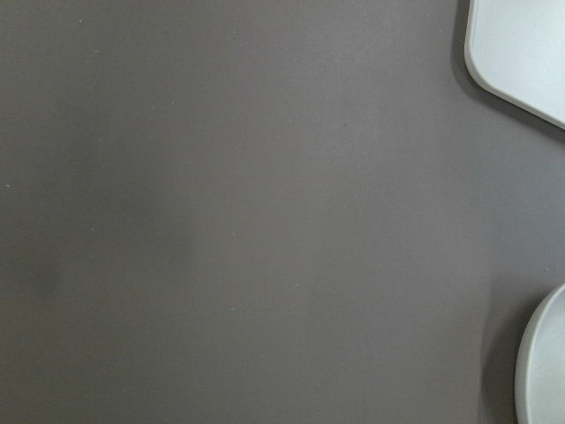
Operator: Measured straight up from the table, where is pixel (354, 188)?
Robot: about 0.0 centimetres
